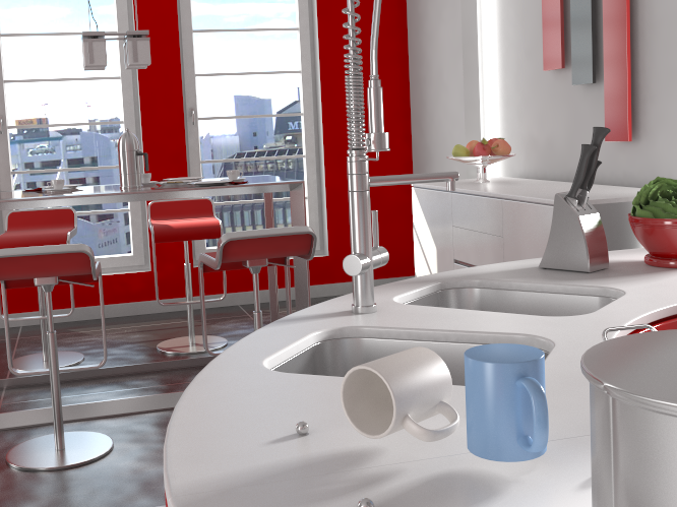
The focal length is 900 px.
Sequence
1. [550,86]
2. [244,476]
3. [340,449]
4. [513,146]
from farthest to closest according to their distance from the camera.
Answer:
[513,146]
[550,86]
[340,449]
[244,476]

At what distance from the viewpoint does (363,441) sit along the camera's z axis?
3.39 ft

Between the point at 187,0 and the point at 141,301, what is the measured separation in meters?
2.14

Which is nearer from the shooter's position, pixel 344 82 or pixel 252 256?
pixel 252 256

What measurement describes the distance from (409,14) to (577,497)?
6.06m

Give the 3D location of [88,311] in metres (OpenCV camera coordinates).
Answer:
(-1.73, 0.40, 6.20)

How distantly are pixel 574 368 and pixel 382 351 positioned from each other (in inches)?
15.9

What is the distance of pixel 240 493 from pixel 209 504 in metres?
0.04

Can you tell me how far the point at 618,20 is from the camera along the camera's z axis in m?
4.39

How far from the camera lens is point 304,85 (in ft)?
21.6

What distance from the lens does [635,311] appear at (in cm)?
165

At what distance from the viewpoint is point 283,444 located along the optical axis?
1.03 m

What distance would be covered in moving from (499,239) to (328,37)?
8.72ft

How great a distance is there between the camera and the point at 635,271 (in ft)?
6.74

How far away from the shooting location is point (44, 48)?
19.8ft

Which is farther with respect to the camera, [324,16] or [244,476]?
[324,16]

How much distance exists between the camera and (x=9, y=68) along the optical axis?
599 cm

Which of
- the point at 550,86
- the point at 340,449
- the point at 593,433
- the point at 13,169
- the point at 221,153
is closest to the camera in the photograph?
the point at 593,433

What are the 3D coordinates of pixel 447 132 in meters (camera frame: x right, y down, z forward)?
(0.74, -0.82, 6.10)

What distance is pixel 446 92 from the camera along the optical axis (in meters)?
6.06

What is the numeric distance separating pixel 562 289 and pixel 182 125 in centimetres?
468

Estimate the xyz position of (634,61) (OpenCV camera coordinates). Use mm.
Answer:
(1441, -936, 4404)

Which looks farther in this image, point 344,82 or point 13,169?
point 344,82
